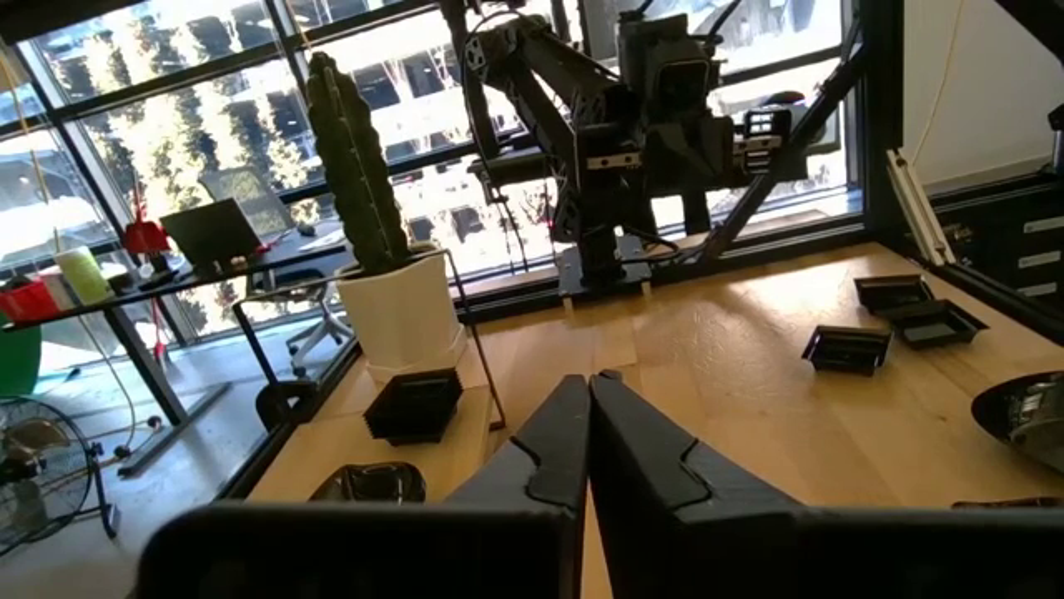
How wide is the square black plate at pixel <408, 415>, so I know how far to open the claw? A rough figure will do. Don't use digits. eight centimetres
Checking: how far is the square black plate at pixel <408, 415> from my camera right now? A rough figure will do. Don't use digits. forty-six centimetres
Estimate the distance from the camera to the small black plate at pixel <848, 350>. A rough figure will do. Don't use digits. forty-seven centimetres
